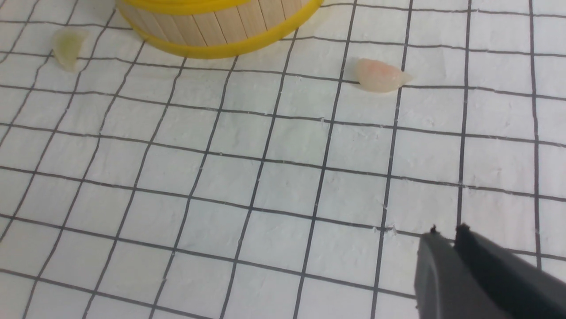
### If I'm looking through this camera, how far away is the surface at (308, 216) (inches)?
Approximately 11.4 inches.

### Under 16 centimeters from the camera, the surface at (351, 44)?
No.

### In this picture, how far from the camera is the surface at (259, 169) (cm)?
Approximately 31.1 centimeters.

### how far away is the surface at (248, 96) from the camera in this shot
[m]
Approximately 0.342 meters.

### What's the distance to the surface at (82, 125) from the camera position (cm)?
Approximately 35.7 centimeters.

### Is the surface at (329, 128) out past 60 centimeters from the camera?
No.

